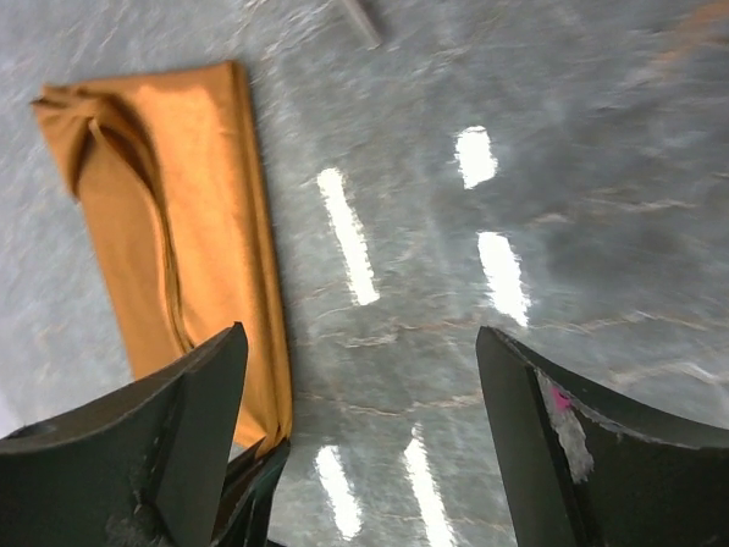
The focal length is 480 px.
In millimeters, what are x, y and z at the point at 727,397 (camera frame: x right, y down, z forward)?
(116, 40, 151)

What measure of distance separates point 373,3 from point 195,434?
0.152m

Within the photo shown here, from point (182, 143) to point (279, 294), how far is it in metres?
0.094

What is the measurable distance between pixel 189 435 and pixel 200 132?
180 mm

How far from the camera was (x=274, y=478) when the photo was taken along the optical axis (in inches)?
11.29

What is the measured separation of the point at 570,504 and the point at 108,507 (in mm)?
76

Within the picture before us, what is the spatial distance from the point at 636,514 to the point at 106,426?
8.0 cm

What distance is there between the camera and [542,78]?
0.482 feet

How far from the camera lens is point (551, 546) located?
3.66 inches

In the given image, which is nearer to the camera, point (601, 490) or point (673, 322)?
point (601, 490)

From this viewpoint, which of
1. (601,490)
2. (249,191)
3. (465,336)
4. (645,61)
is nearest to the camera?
(601,490)

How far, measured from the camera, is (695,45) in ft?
0.406

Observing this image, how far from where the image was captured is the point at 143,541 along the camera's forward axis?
8.2 cm

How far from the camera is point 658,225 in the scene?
144 millimetres

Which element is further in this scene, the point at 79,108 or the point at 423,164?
the point at 79,108

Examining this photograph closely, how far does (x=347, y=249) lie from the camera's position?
0.218m

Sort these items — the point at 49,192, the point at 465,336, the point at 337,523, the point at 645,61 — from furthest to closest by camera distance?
the point at 49,192, the point at 337,523, the point at 465,336, the point at 645,61

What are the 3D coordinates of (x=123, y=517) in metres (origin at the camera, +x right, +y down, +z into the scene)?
(-0.038, 0.038, 0.075)

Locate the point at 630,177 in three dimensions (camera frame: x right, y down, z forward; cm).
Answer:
(8.1, -2.9, 14.3)

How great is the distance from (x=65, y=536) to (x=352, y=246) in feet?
0.535

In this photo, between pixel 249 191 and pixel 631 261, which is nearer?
pixel 631 261

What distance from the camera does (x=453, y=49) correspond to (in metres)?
0.159

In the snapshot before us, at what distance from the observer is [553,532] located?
0.300 ft
